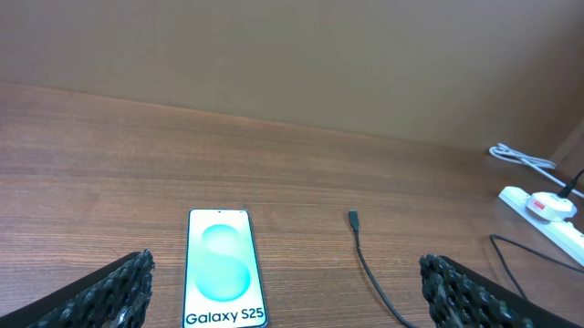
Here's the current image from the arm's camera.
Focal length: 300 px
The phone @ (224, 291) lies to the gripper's left.
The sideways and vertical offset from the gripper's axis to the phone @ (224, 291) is 2.4 in left and 5.7 in down.
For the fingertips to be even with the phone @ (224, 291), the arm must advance 4.5 in.
